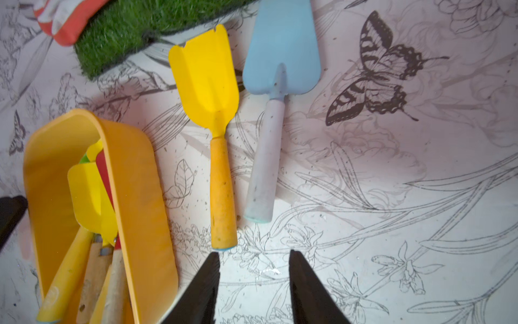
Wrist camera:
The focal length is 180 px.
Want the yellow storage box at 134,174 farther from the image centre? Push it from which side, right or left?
right
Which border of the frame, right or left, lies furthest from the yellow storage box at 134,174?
right
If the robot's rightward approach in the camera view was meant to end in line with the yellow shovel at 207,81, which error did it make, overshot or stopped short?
overshot
